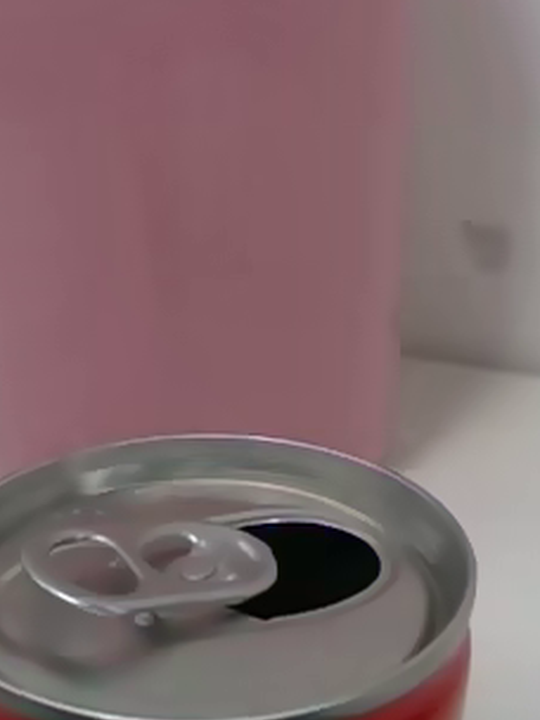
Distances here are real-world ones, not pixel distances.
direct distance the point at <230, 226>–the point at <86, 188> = 1.4 inches.
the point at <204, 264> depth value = 9.4 inches.
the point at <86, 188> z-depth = 8.9 inches.
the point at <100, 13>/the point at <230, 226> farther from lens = The point at <230, 226>.
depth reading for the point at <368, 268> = 10.7 inches.
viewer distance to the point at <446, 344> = 15.3 inches.
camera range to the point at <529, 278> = 14.2 inches.
